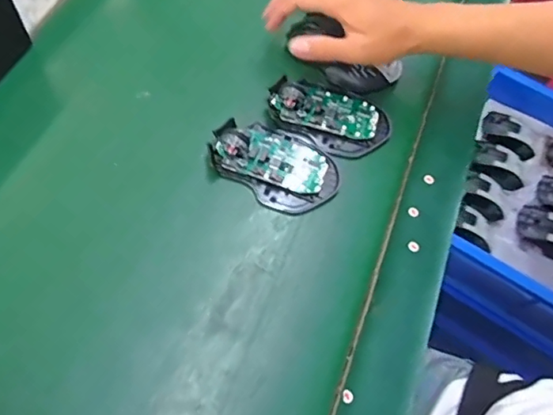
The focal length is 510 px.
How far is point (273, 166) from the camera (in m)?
0.440
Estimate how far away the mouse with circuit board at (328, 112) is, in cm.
48.8
